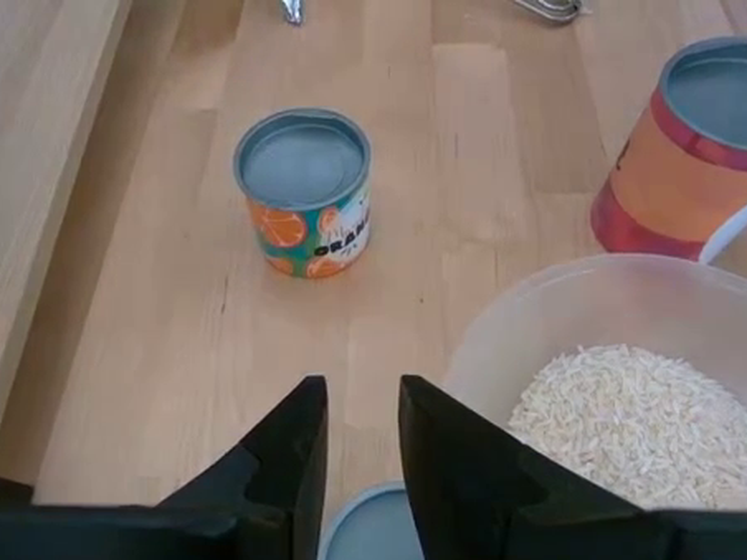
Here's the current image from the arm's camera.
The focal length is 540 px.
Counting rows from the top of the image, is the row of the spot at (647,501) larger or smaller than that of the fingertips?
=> The row number is larger for the spot at (647,501).
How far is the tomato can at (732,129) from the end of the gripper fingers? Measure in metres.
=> 0.203 m away.
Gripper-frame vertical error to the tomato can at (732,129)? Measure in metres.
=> It's 0.049 m up in the gripper's frame.
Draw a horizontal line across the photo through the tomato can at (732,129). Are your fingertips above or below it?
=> The fingertips appear below the tomato can at (732,129) in the photo.
